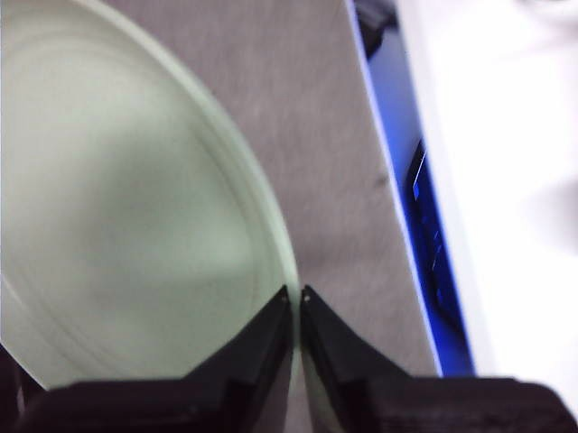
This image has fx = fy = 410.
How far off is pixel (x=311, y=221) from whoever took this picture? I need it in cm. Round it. About 33 cm.
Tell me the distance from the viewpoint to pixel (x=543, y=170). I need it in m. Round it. About 0.29 m.
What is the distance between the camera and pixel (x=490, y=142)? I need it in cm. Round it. About 30 cm.
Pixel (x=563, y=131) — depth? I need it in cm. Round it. About 29 cm.
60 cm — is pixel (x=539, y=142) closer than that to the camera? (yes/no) Yes.
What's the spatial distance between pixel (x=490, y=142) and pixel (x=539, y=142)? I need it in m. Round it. About 0.03 m.
